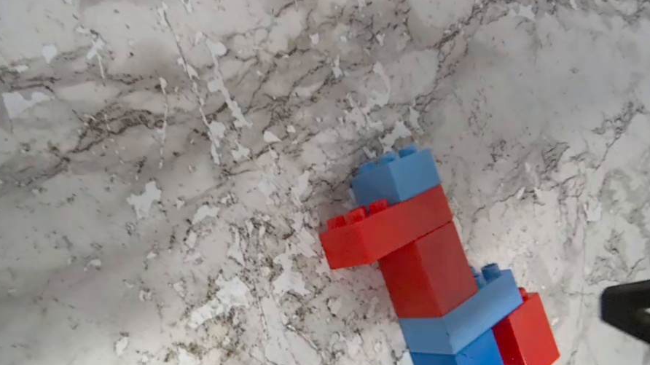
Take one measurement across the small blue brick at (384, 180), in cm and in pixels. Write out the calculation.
True size ≈ 4.3 cm
Edges: (353, 191), (434, 164)
Apparent size = sqrt((434 - 353)^2 + (191 - 164)^2) = 85 px
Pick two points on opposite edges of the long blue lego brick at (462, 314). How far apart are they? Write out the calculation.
True size ≈ 6.7 cm
Edges: (408, 348), (515, 282)
Apparent size = sqrt((515 - 408)^2 + (348 - 282)^2) = 126 px
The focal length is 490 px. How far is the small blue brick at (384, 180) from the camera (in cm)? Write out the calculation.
Distance from the camera = focal length * true size / apparent size = 490 * 4.3 / 85 = 24.8 cm
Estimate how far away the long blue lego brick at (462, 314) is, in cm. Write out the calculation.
Distance from the camera = focal length * true size / apparent size = 490 * 6.7 / 126 = 26.1 cm
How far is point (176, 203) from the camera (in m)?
0.221
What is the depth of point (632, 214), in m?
0.421
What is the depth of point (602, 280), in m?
0.383
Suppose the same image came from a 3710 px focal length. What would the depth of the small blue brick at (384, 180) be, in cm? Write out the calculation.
Distance from the camera = focal length * true size / apparent size = 3710 * 4.3 / 85 = 187.7 cm
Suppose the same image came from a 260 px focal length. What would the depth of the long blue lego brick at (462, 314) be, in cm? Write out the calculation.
Distance from the camera = focal length * true size / apparent size = 260 * 6.7 / 126 = 13.8 cm
